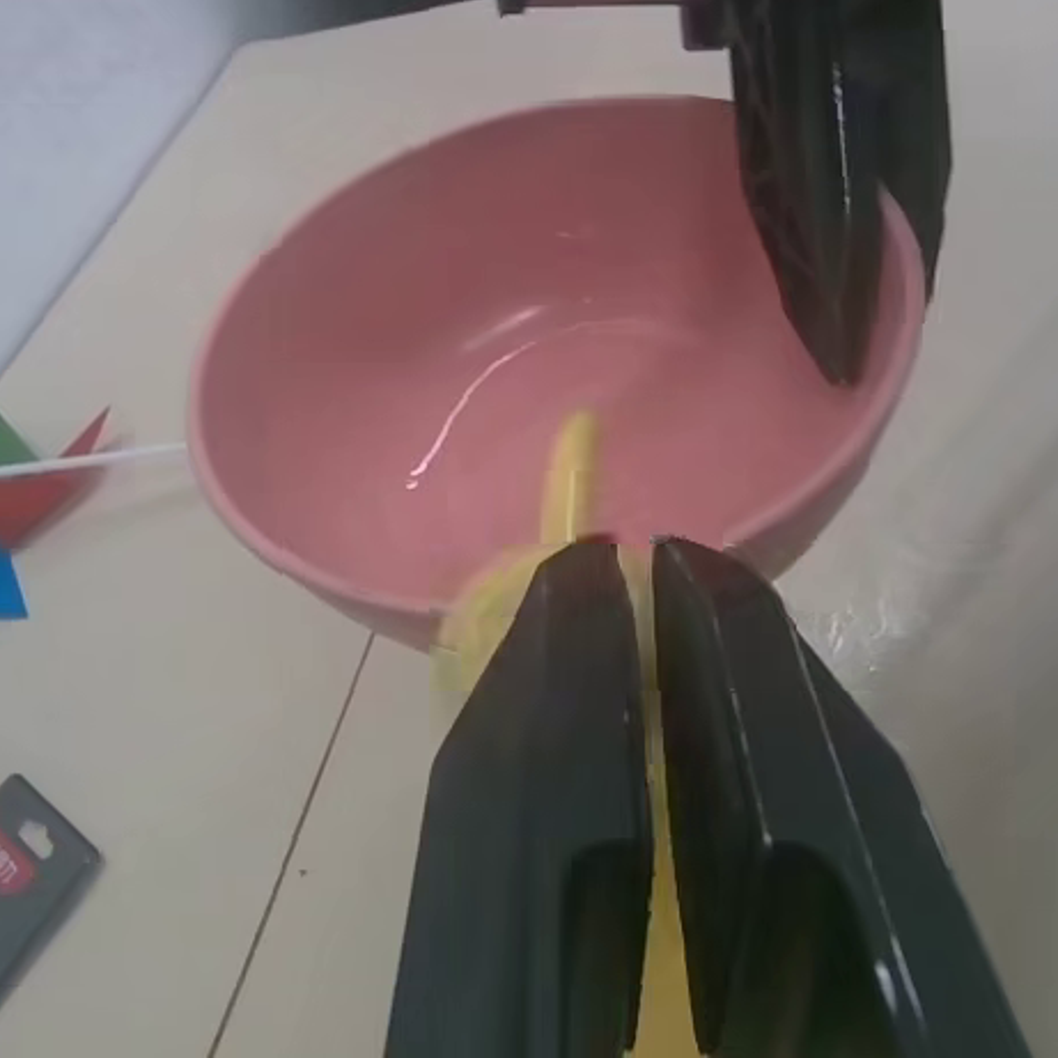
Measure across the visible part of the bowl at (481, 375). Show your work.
Real size ≈ 12.1 cm
Edge pixels: (190, 437), (924, 283)
Size in pixels = √((924 − 190)² + (437 − 283)²) = 750 px
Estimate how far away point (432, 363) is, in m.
0.210
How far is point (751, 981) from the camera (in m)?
0.064
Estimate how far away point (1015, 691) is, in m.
0.266
